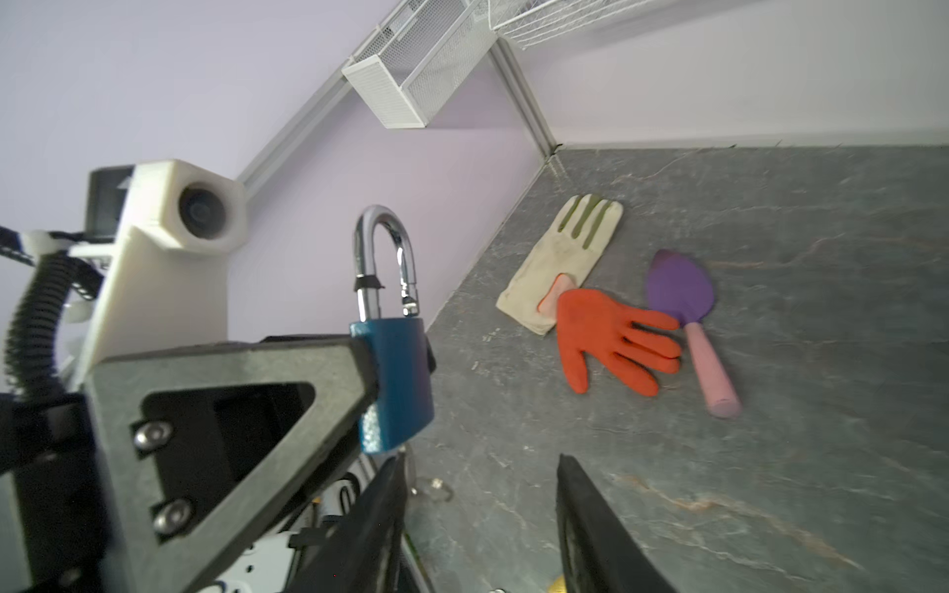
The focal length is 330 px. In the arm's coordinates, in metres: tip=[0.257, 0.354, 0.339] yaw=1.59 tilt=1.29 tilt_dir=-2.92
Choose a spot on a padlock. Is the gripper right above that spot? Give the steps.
Padlock: pixel (400, 412)
Spot straight below the gripper: (686, 570)
Error right in the picture ≈ -0.015 m
Error up in the picture ≈ 0.014 m
Picture right, in the arm's axes = (cos(yaw), sin(yaw)) = (cos(1.59), sin(1.59)) = (-0.019, 1.000)
Picture up, in the arm's axes = (-sin(yaw), cos(yaw)) = (-1.000, -0.019)
Move = error right · picture right + error up · picture up = -0.015 · (-0.019, 1.000) + 0.014 · (-1.000, -0.019) = (-0.014, -0.015) m
Target = tip + move = (0.257, 0.354) + (-0.014, -0.015) = (0.243, 0.339) m
Distance to move = √((-0.014)² + (-0.015)²) = 0.021 m
Lined up (within 0.02 m)? 0.021 ≥ 0.02, so no
